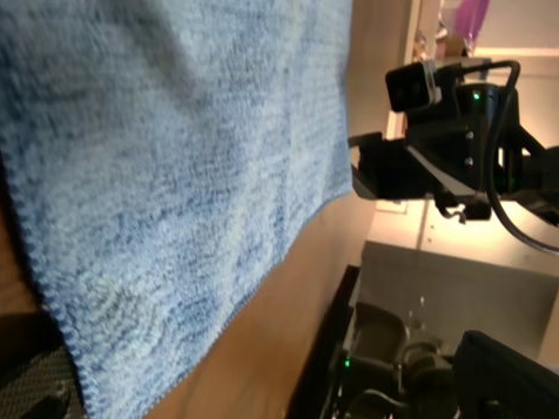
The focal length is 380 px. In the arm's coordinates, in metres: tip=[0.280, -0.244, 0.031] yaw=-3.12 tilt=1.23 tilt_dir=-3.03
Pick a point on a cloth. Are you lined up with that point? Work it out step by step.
Cloth: pixel (167, 100)
Spot straight below the gripper: (126, 310)
Gap right in the image: about 0.027 m
Gap up in the image: about 0.055 m
Image right, in the arm's axes = (cos(yaw), sin(yaw)) = (cos(-3.12), sin(-3.12)) = (-1.000, -0.022)
Image up, in the arm's axes = (-sin(yaw), cos(yaw)) = (0.022, -1.000)
Move = gap right * image right + gap up * image up = 0.027 * (-1.000, -0.022) + 0.055 * (0.022, -1.000) = (-0.026, -0.056) m
New position = tip + move = (0.280, -0.244) + (-0.026, -0.056) = (0.254, -0.300) m
Length of the move = sqrt((-0.026)^2 + (-0.056)^2) = 0.062 m
Lined up (within 0.02 m)? 0.062 >= 0.02, so no
